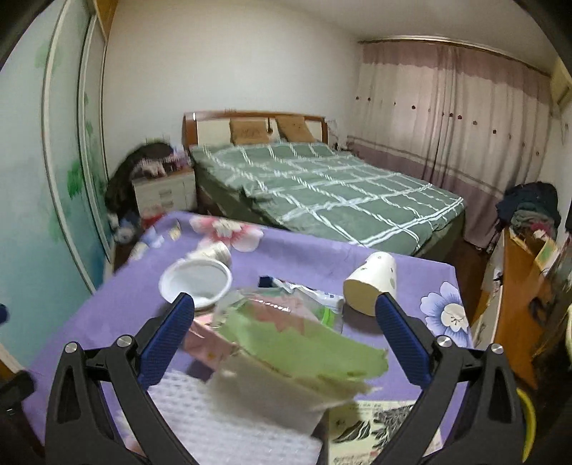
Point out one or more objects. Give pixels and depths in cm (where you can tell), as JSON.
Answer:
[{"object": "pink carton", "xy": [211, 343], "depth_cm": 17.8}, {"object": "paper cup", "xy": [372, 283], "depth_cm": 27.1}, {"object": "foam net", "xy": [215, 426]}, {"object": "printed box", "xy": [379, 429]}, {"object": "bowl", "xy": [196, 283], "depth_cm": 30.4}]

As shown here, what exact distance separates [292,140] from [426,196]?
5.337ft

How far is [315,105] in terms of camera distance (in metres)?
2.657

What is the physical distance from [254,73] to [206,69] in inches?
22.21

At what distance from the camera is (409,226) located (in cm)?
91.6

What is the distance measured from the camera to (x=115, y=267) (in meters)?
1.343

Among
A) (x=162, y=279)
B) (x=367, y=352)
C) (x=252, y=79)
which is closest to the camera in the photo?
(x=367, y=352)

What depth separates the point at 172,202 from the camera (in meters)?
1.813

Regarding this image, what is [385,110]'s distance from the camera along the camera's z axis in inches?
101.55

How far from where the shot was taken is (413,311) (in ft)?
0.959

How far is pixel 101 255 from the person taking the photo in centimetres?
119.2

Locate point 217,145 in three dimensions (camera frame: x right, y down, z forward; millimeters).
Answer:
(-688, -925, 2096)

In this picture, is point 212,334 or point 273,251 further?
point 273,251

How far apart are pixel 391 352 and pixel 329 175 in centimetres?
157.1

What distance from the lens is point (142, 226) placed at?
1.600 metres

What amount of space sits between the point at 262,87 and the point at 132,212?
6.427 feet

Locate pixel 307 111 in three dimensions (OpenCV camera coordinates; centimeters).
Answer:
(31.7, -165.1, 263.8)

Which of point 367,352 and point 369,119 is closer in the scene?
point 367,352
